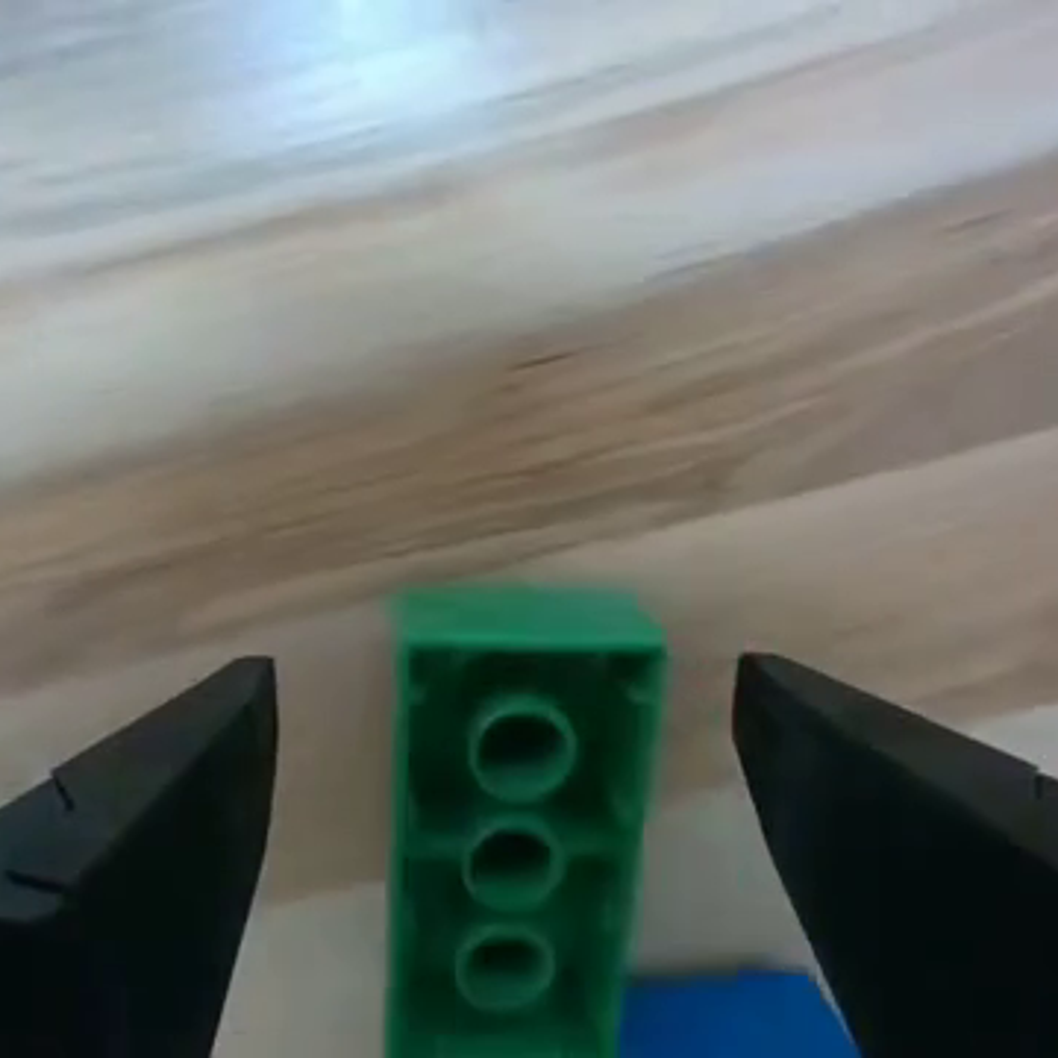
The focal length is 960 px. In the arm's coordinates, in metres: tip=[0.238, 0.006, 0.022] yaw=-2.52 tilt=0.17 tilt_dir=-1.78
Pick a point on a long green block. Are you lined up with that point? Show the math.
Long green block: pixel (518, 824)
Where the gripper would land: (498, 691)
Gap right in the picture ~ 0.003 m
Gap up in the picture ~ -0.017 m
Picture right, in the arm's axes = (cos(yaw), sin(yaw)) = (cos(-2.52), sin(-2.52)) = (-0.813, -0.582)
Picture up, in the arm's axes = (-sin(yaw), cos(yaw)) = (0.582, -0.813)
Move = gap right * picture right + gap up * picture up = 0.003 * (-0.813, -0.582) + (-0.017) * (0.582, -0.813) = (-0.012, 0.012) m
Goal = tip + move = (0.238, 0.006) + (-0.012, 0.012) = (0.226, 0.018) m
Distance to move = sqrt((-0.012)**2 + 0.012**2) = 0.017 m
Lined up (within 0.02 m)? 0.017 < 0.02, so yes
